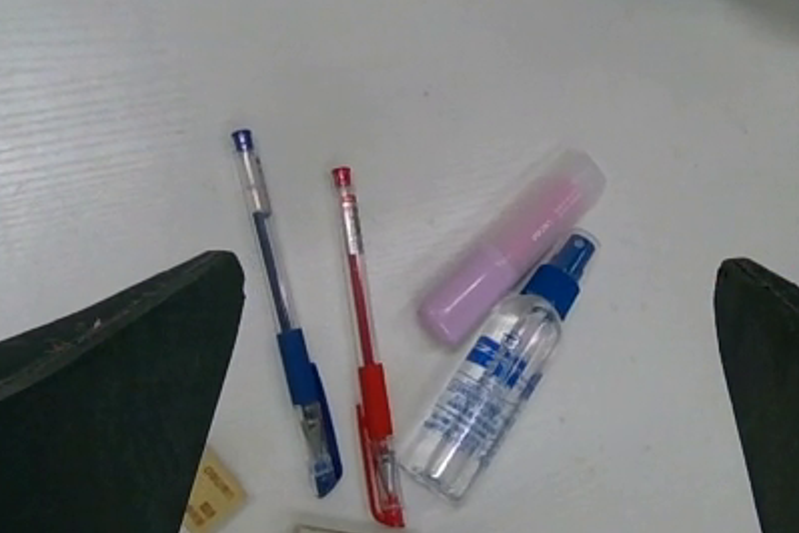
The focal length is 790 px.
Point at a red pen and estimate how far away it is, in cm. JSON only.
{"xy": [375, 403], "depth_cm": 31.4}
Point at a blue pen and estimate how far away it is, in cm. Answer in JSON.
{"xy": [299, 369], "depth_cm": 30.4}
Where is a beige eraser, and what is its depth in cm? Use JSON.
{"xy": [219, 497], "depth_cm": 27.9}
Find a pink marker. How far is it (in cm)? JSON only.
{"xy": [561, 197], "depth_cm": 36.6}
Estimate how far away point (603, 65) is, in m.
0.409
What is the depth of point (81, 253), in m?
0.286
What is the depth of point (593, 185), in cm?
37.8
